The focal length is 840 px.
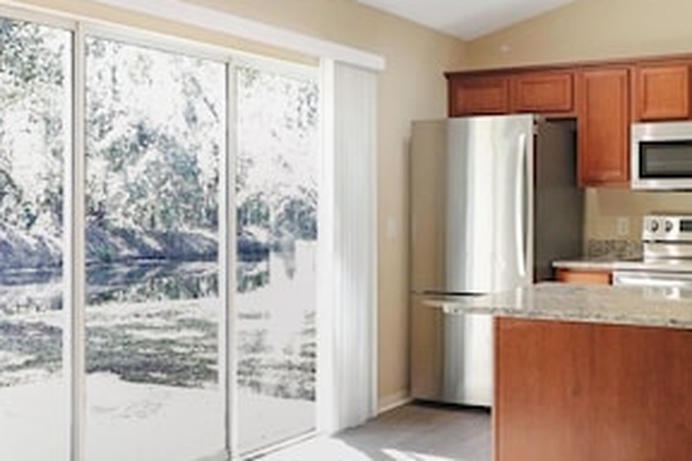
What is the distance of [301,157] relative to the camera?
16.3ft

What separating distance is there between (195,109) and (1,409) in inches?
63.6

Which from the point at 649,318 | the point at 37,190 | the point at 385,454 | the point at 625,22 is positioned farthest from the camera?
the point at 625,22

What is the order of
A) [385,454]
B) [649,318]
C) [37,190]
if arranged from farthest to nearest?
[385,454] > [37,190] > [649,318]

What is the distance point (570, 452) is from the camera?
3046 mm

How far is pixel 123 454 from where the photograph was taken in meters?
4.07

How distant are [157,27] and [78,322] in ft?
4.47

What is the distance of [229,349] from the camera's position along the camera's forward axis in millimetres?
4547

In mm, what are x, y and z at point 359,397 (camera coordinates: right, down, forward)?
(101, 1003, 5148)

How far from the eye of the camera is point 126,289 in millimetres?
4080

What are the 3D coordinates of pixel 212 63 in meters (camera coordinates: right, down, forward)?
(-0.65, -0.86, 4.46)

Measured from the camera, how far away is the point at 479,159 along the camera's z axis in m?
5.29

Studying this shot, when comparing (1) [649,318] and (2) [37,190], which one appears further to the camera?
(2) [37,190]

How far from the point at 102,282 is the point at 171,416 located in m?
0.79

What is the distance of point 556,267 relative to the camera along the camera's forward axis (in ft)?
17.3

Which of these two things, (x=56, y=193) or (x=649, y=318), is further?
(x=56, y=193)

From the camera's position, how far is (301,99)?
4965 mm

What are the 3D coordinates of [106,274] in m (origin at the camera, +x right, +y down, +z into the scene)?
(-1.02, 0.19, 3.99)

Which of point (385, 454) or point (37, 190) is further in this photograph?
point (385, 454)

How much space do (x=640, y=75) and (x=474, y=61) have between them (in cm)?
142

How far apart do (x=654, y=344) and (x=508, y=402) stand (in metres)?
0.65

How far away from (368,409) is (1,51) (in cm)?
286

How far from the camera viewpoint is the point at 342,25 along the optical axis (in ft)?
16.4
